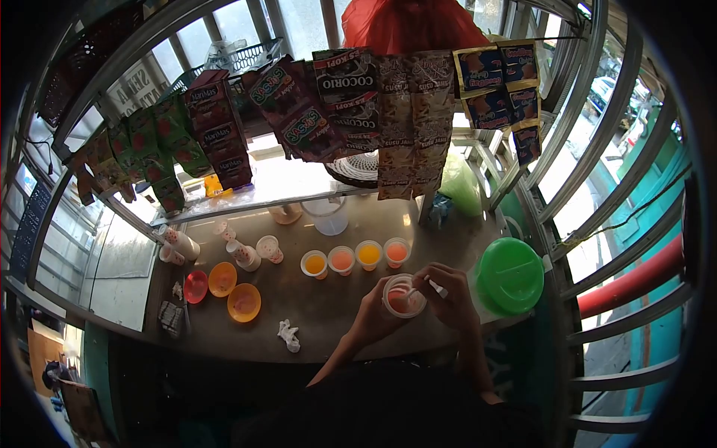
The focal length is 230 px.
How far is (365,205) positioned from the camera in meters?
0.776

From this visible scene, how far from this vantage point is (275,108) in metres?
0.267

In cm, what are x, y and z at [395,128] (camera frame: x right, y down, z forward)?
(7.6, -17.0, 35.0)

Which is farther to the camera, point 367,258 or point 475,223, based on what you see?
point 475,223

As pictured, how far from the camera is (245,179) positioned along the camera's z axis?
0.422 metres

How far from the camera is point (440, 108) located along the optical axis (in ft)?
1.002

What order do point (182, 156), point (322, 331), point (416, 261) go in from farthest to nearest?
point (416, 261) → point (322, 331) → point (182, 156)

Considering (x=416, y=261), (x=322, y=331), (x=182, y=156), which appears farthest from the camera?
(x=416, y=261)

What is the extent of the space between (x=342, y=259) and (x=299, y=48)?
55.3 centimetres

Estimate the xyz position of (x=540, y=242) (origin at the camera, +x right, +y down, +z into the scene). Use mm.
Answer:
(612, 39, 546)

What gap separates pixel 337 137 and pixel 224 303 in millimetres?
620

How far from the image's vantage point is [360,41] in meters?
0.284

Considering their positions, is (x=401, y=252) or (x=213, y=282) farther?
(x=213, y=282)

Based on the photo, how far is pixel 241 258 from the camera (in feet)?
2.043

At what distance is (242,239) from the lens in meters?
0.768

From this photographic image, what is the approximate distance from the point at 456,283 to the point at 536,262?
24.8cm

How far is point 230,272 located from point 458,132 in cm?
92.3

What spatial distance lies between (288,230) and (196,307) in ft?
1.421

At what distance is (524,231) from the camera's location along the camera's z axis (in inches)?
25.31

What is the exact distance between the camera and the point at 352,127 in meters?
0.310

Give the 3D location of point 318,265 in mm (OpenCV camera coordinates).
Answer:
(-80, 91, 598)

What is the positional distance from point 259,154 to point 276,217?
0.221 m
